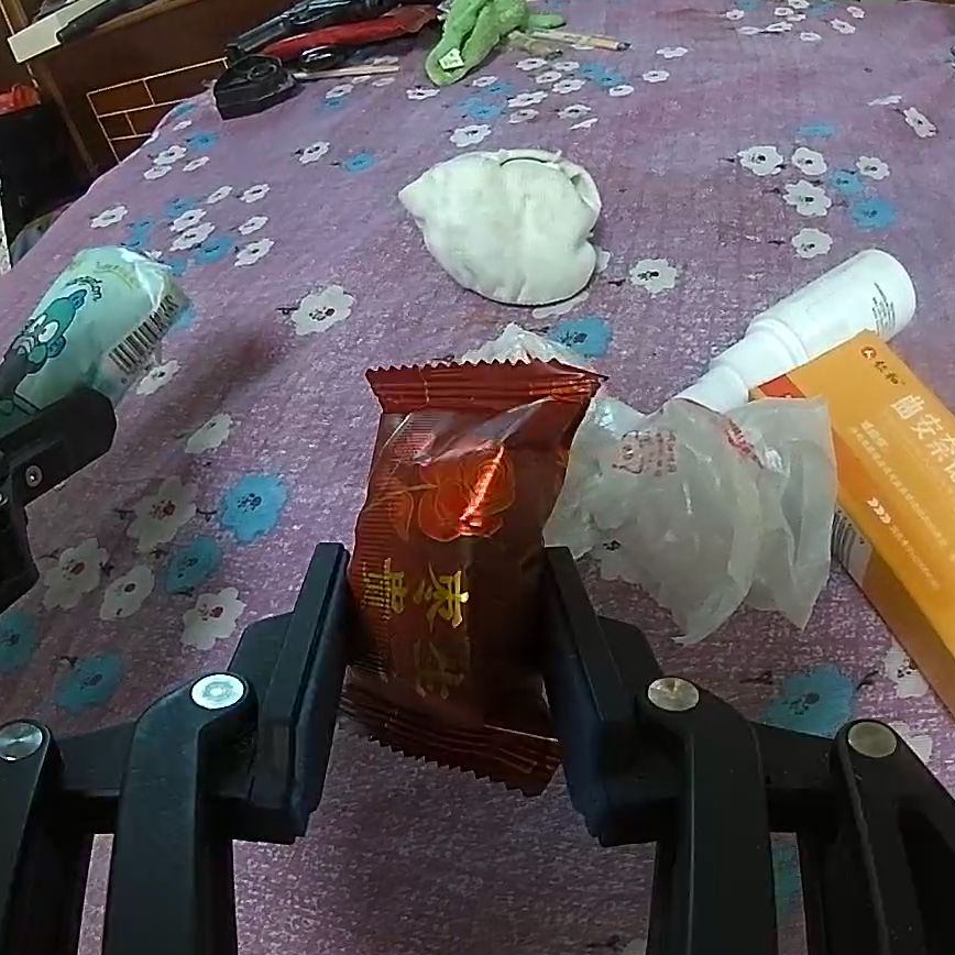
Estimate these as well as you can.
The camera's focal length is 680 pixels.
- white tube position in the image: (824, 324)
